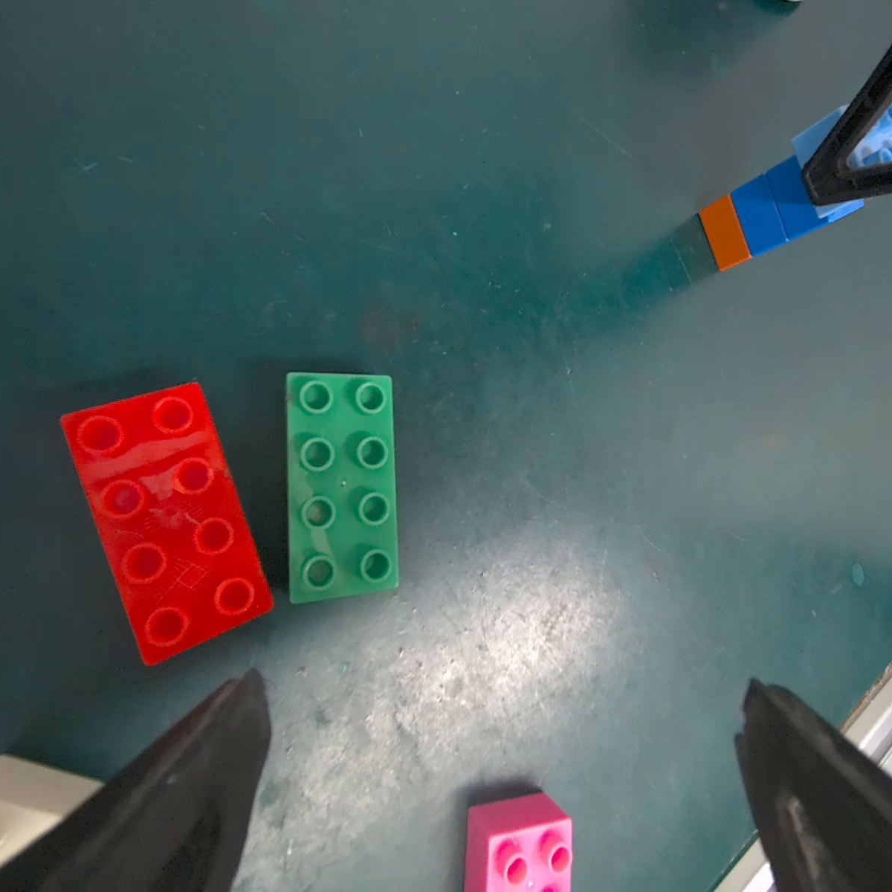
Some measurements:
[request] If a left-to-right scan line sweeps across the photo, does it pass the gripper before or after the red long plastic brick at column 166, row 522?
[reply] After
[request] Moving a pointer leftward across the image, is the red long plastic brick at column 166, row 522 reached after the pink square plastic brick at column 516, row 847?
[reply] Yes
[request] Of the green long plastic brick at column 341, row 487 and the pink square plastic brick at column 516, row 847, how many sit further left in the photo than the pink square plastic brick at column 516, row 847: none or one?
[reply] One
